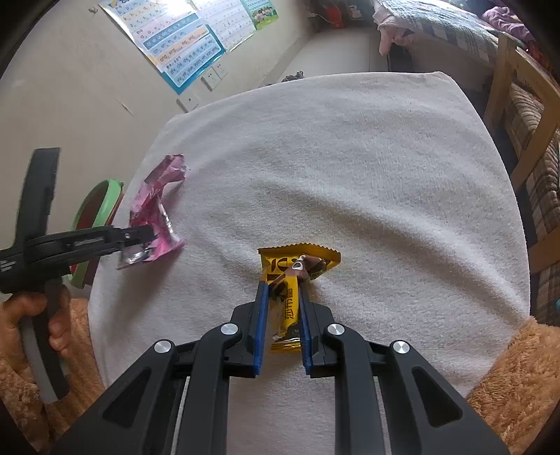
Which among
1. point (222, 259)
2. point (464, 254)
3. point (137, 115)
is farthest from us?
point (137, 115)

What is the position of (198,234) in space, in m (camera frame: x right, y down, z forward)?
(-0.082, -0.002, 0.204)

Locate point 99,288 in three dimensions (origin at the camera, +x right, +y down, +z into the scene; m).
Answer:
(-0.297, 0.084, 0.250)

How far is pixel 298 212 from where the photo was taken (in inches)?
6.81

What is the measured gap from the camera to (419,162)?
14.9 centimetres

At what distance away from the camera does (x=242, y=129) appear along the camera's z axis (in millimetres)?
250

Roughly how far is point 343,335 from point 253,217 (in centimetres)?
13.5

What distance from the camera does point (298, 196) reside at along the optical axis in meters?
0.178

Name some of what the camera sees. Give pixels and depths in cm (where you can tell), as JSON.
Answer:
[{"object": "fuzzy tan cover", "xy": [508, 378]}, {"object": "yellow snack wrapper", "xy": [291, 277], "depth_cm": 11.4}, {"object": "white towel", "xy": [350, 182], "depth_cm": 16.6}]

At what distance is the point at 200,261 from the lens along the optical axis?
0.625 feet

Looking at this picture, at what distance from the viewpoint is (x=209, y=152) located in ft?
0.834

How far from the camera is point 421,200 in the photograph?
13.8 centimetres

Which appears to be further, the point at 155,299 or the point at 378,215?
the point at 155,299

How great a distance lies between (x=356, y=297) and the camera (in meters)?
0.133

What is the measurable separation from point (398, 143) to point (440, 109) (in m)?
0.091

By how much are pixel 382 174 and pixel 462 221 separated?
0.254ft

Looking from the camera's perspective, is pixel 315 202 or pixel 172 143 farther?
pixel 172 143

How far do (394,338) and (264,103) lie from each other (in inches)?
12.02
